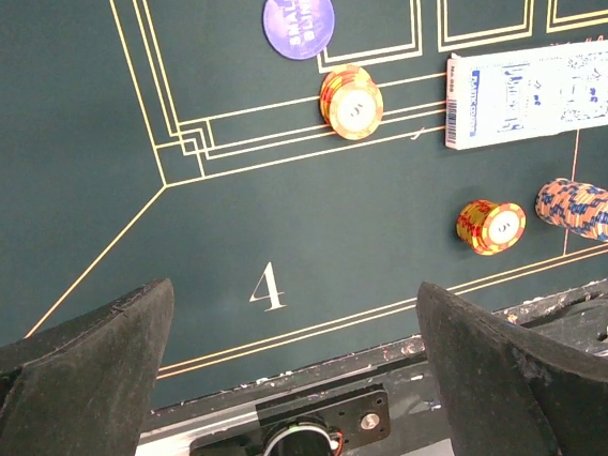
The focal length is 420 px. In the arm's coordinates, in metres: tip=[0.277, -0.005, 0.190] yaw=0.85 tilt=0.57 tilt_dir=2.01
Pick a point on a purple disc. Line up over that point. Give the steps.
Purple disc: at (299, 9)
Spot straight below the gripper: (237, 182)
Gap right in the image ≈ 0.043 m
Gap up in the image ≈ 0.115 m
Image right, in the arm's axes = (cos(yaw), sin(yaw)) = (cos(0.85), sin(0.85)) = (0.660, 0.751)
Image up, in the arm's axes = (-sin(yaw), cos(yaw)) = (-0.751, 0.660)
Move = gap right × image right + gap up × image up = 0.043 × (0.660, 0.751) + 0.115 × (-0.751, 0.660) = (-0.058, 0.108) m
Target = tip + move = (0.277, -0.005) + (-0.058, 0.108) = (0.219, 0.103) m
Distance to move = √((-0.058)² + 0.108²) = 0.123 m
Already lined up (within 0.02 m)? 0.123 ≥ 0.02, so no
